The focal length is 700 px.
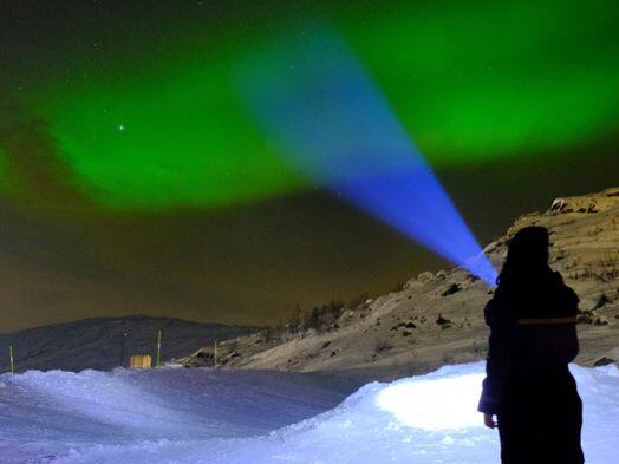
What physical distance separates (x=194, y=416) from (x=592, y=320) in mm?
10341

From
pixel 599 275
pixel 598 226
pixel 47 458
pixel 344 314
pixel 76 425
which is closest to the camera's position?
pixel 47 458

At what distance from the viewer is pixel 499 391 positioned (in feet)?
12.0

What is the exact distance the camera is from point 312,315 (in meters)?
33.2

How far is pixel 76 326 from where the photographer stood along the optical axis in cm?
7037

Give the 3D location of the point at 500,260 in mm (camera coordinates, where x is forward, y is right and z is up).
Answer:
(27758, 7539, -1121)

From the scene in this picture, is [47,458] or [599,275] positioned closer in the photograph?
[47,458]

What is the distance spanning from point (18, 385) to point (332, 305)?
23.9 meters

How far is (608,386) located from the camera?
7285mm

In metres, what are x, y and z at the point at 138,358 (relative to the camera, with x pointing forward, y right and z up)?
(22.06, -5.38, -3.98)

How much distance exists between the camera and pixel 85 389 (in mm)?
11553

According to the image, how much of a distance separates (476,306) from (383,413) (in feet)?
51.5

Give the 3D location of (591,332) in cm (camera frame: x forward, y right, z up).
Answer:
(1595, 639, -228)

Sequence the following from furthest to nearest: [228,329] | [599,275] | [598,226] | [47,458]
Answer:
[228,329] → [598,226] → [599,275] → [47,458]

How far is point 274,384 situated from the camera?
14.7m

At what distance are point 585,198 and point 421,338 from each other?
647 inches

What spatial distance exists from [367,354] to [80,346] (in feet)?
131

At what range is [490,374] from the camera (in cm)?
371

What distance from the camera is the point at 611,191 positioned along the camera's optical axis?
33.8m

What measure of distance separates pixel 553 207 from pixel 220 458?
30006mm

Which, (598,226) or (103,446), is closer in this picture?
(103,446)

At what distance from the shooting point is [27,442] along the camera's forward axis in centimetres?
724

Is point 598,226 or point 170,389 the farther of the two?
point 598,226
